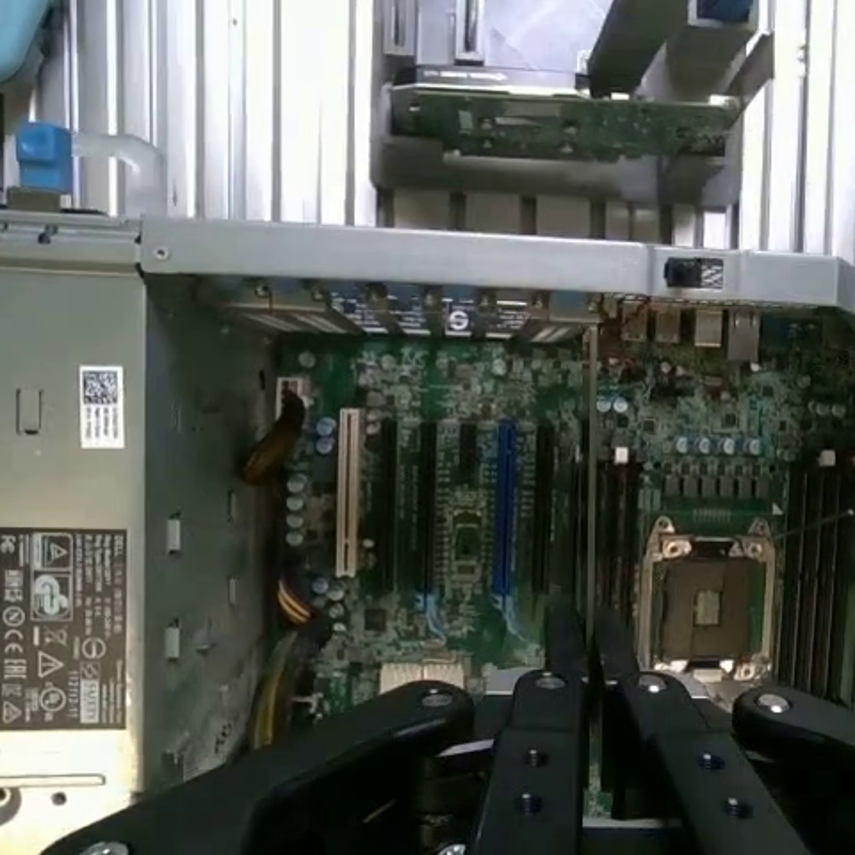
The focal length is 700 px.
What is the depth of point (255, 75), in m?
0.372
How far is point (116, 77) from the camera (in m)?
0.365
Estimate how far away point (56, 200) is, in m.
0.216
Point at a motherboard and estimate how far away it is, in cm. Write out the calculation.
Location: (472, 481)
Edge pixels: (278, 530), (790, 479)
Size in pixels = √((790 - 278)² + (530 - 479)²) = 515 px
Real size ≈ 28.1 cm
Depth = focal length · real size / size in pixels = 700 · 28.1 / 515 = 38.2 cm
